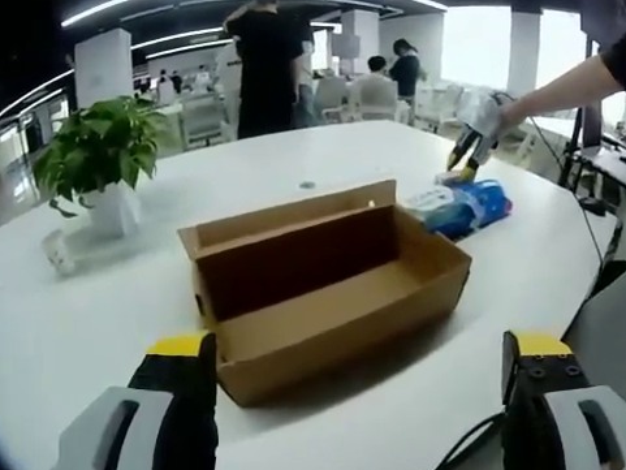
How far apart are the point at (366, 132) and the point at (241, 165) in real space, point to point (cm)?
56.3 cm.
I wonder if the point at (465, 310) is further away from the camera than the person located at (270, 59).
No.
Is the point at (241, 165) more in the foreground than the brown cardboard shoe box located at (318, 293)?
No.
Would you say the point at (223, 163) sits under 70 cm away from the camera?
No.
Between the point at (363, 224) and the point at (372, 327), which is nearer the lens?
The point at (372, 327).
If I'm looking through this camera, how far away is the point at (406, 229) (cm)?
37.5 cm.
